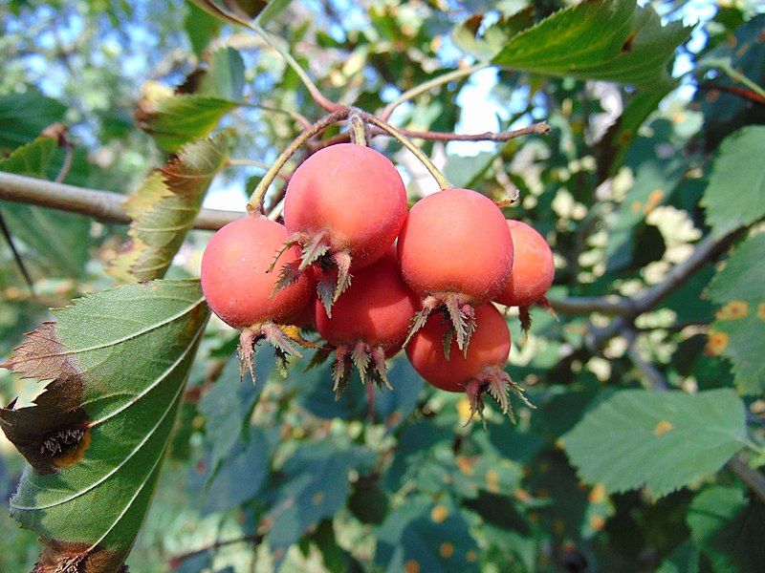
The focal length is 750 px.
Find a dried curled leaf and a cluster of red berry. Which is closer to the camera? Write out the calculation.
Dried curled leaf: at (166, 210), depth ~ 13.9 cm
Cluster of red berry: at (380, 275), depth ~ 11.8 cm
Compare the depths: 11.8 < 13.9
Answer: cluster of red berry
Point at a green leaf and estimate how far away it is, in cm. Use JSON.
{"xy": [656, 438], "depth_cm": 18.0}
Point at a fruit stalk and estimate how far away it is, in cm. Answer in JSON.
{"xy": [289, 154], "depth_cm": 12.2}
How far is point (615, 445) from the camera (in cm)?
19.0
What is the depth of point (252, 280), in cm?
11.0
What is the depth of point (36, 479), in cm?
11.6
